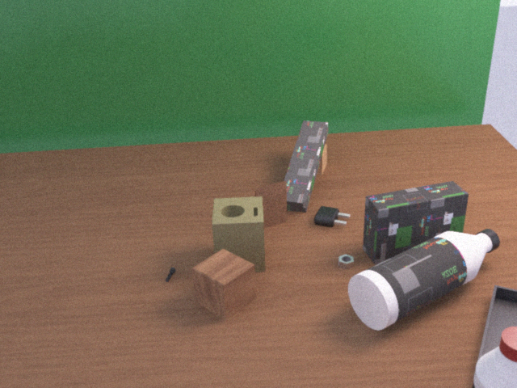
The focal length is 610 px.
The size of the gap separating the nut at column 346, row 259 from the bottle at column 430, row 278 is 64 mm.
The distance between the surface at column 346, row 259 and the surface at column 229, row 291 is 192 mm.
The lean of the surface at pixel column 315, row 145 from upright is 73°.
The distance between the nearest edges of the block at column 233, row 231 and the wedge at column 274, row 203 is 39 mm.
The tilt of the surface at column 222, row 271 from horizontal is 0°.
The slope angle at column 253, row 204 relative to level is 3°.
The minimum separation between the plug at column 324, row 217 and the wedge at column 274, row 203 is 42 mm.
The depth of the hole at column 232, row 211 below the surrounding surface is 17 mm.
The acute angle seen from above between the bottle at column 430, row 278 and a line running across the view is 34°.
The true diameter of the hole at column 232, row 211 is 32 mm.
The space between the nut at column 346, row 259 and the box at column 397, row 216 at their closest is 26 mm.
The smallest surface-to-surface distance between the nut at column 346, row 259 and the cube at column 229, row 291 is 128 mm.
